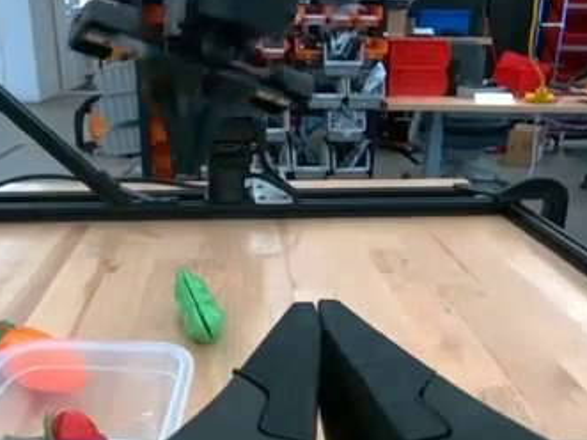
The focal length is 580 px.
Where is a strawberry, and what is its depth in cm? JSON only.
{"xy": [68, 426], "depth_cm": 32.3}
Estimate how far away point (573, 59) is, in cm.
337.5
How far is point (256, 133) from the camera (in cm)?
69.9
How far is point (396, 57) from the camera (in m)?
2.091
